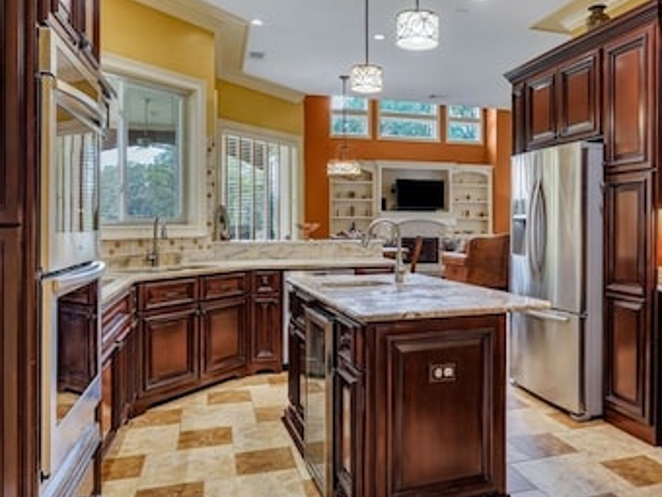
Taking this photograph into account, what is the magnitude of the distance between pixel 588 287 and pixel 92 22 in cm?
303

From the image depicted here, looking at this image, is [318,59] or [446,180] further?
[446,180]

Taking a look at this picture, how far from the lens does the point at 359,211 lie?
11948mm

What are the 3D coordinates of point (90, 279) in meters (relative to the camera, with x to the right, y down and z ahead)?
(-0.81, 0.10, 2.21)

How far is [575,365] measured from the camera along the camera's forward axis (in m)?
3.65

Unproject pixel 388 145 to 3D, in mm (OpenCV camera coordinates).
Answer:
(1201, -2087, 11908)

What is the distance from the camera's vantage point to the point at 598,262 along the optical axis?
11.7ft

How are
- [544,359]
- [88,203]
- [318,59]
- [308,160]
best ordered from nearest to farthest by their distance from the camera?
[88,203]
[544,359]
[318,59]
[308,160]

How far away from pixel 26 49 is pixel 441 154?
36.1 feet

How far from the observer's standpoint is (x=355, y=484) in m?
2.46

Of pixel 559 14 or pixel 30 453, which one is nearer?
pixel 30 453

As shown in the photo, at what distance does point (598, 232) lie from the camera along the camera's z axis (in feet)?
11.7

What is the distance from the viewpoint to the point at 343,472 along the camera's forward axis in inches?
104

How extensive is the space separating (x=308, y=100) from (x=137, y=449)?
338 inches

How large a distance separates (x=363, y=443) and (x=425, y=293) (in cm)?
80

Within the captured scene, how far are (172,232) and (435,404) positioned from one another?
3521 millimetres

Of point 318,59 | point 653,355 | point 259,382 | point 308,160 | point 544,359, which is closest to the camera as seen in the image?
point 653,355

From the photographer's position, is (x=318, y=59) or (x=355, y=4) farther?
(x=318, y=59)

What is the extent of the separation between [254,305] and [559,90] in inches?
114

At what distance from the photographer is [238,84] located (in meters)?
8.51

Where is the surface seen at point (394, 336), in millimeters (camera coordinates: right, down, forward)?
(259, 342, 2351)

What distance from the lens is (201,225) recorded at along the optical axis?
222 inches

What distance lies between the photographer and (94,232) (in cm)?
255
